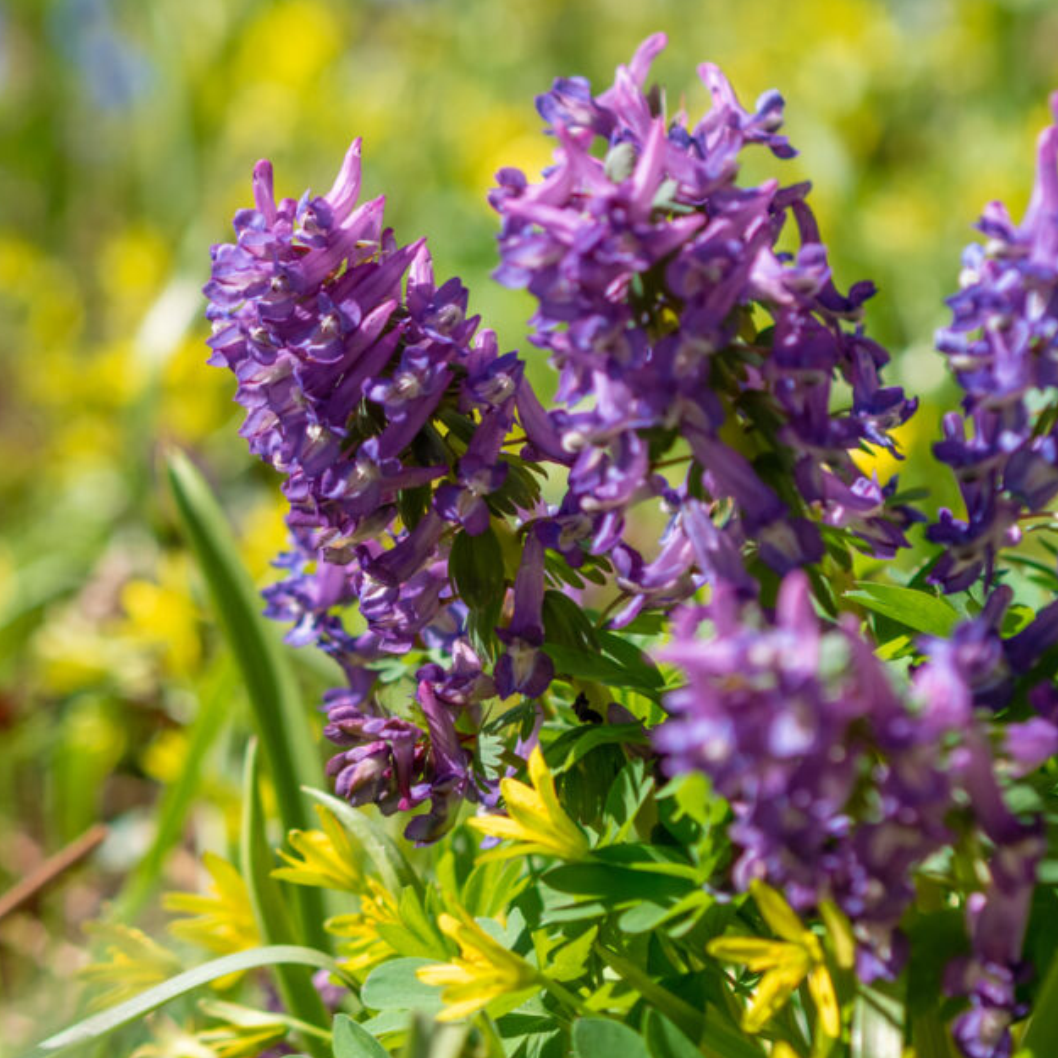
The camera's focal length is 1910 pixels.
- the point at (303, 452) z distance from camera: 8.3 in
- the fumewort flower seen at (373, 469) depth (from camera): 8.2 in
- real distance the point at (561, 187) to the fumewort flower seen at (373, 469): 1.4 in
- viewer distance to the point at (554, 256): 7.5 in
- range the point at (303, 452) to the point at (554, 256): 1.5 in
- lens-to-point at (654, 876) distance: 8.3 in
